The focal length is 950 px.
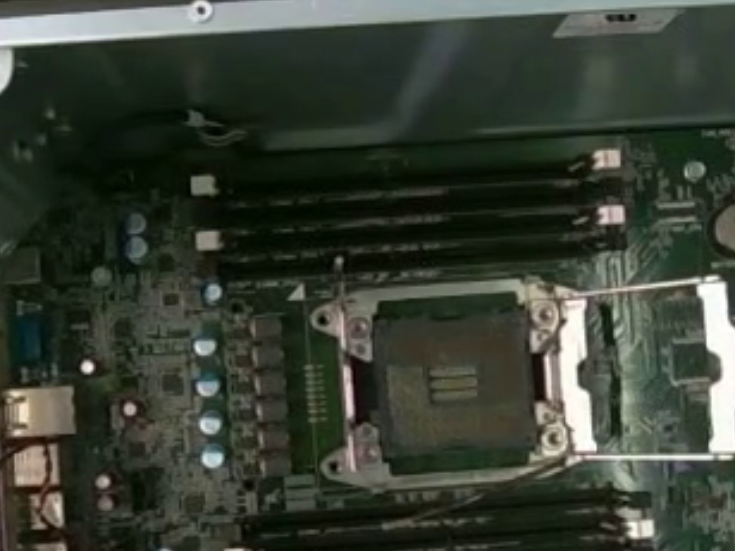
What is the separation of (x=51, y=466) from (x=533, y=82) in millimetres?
201

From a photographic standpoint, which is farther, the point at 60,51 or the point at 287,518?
the point at 287,518

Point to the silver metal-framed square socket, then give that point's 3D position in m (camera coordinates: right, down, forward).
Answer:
[445, 380], at (0.029, 0.040, 0.357)

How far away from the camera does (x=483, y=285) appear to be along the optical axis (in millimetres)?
363

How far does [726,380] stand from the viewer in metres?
0.320

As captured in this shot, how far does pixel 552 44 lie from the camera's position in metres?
0.270

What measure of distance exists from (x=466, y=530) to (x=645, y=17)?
190 mm

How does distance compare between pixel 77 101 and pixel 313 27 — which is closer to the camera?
pixel 313 27

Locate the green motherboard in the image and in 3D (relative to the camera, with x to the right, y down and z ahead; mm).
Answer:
(144, 504), at (-82, 84, 335)

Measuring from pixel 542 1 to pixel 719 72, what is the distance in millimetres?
112

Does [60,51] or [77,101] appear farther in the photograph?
[77,101]

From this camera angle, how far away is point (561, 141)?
14.67 inches

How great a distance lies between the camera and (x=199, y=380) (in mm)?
341

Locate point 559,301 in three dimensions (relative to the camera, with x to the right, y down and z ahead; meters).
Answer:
(0.071, 0.010, 0.362)

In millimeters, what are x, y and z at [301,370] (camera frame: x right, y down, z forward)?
(-25, 36, 353)

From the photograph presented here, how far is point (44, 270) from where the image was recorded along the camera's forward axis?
0.346m

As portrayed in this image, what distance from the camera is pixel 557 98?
32.7cm

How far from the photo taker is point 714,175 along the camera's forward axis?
1.250ft

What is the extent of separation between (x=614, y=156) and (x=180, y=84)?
16.8 cm
